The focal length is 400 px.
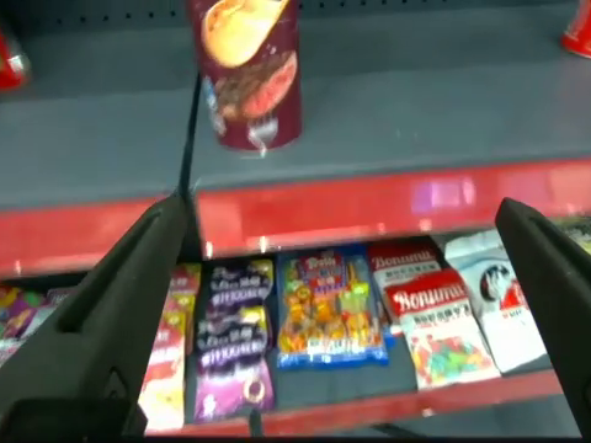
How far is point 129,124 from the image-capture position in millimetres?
323

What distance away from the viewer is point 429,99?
1.106 ft

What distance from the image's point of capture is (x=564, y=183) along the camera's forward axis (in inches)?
11.02

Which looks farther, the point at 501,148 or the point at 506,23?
the point at 506,23

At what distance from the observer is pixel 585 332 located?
81 millimetres

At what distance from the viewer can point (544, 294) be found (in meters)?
0.097

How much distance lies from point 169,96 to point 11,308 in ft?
1.736

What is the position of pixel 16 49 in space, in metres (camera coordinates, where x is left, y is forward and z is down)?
(0.248, 0.372, -0.153)

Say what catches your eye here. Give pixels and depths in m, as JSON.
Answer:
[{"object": "snack bags", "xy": [437, 326], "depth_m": 0.601}]

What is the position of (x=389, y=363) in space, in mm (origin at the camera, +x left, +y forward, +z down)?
(-141, 597, 213)

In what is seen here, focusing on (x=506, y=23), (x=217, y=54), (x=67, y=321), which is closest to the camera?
(x=67, y=321)

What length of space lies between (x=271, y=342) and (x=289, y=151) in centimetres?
41.0

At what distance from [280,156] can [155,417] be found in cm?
44.5

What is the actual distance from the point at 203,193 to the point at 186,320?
0.419 meters

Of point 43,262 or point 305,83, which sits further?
point 305,83

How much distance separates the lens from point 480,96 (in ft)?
1.111

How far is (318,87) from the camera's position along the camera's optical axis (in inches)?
13.98

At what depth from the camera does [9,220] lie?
270 millimetres
